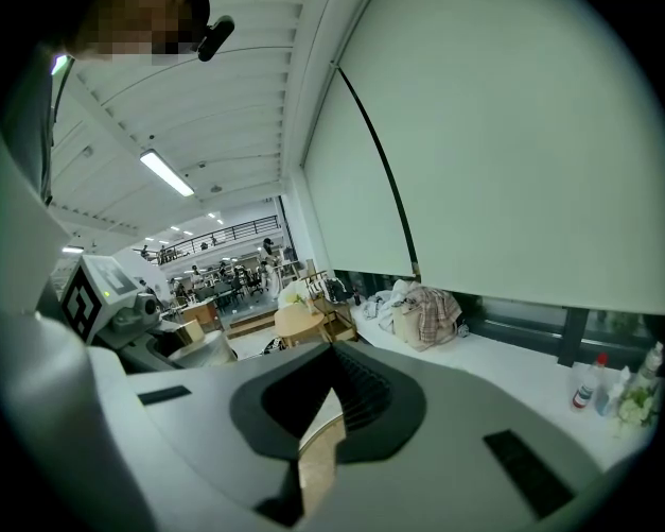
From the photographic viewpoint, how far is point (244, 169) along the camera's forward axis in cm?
246.1

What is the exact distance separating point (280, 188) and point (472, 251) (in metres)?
3.74

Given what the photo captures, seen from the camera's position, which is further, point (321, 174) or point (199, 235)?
point (199, 235)

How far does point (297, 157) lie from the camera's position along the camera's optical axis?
2.28 meters

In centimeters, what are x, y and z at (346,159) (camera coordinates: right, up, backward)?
(12.4, 96.0, -129.0)

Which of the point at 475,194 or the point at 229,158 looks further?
the point at 229,158

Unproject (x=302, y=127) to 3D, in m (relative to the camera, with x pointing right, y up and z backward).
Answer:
(-0.378, 1.748, -1.640)

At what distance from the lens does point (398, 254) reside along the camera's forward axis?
3.518 ft

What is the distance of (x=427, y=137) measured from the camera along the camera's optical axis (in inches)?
22.90

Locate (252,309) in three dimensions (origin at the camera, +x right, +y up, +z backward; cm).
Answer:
(-178.2, -97.8, -332.0)

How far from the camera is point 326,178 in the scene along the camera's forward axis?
1.81m

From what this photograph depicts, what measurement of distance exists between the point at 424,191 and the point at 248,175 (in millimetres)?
3238

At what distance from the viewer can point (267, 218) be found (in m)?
4.17

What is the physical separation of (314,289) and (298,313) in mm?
408

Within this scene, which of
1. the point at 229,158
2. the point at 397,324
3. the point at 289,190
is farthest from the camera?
the point at 289,190

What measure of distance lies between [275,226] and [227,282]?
2002mm

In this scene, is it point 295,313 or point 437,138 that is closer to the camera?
point 437,138

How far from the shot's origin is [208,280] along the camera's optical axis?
144.97 inches

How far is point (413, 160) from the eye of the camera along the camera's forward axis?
72.0cm

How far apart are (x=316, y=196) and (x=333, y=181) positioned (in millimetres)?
715

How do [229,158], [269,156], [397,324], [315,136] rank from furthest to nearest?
[269,156] → [229,158] → [315,136] → [397,324]

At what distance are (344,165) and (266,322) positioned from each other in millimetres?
2823

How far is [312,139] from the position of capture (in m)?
1.80
